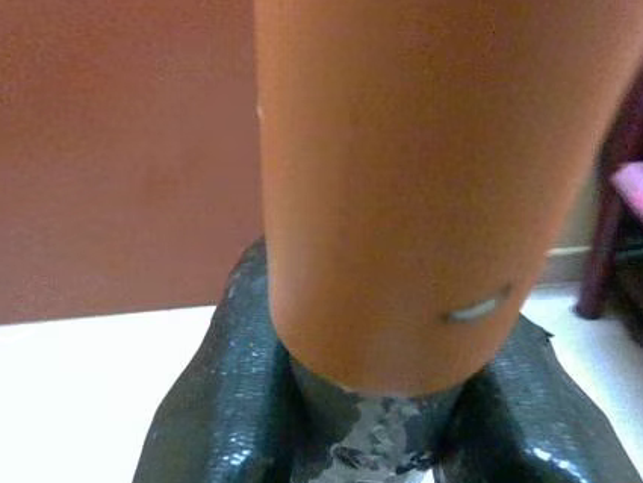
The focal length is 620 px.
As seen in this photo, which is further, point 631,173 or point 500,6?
point 631,173

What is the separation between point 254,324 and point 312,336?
0.010 metres

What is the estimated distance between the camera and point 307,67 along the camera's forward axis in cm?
5.6

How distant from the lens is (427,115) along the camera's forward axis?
5.3cm

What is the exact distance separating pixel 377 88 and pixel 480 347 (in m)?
0.028

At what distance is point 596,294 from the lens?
114.7 centimetres

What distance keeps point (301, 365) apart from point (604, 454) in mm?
32

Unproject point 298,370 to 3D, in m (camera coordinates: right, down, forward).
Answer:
(-0.003, 0.014, 0.066)

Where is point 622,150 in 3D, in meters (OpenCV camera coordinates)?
(0.468, -0.141, 0.971)

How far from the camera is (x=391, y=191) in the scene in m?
0.059

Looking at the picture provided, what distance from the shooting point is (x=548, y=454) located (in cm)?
6.1

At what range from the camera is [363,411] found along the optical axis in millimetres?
65

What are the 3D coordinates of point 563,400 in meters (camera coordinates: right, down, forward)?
(0.025, 0.017, 0.065)

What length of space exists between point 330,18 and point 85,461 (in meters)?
1.097

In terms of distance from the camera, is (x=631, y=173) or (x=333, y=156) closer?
(x=333, y=156)

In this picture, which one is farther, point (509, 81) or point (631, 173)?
point (631, 173)

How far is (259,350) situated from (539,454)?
0.030m

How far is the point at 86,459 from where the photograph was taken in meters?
1.004

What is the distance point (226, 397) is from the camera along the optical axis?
61mm

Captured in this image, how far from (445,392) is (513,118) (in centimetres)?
3.0

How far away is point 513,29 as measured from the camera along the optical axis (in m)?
0.048
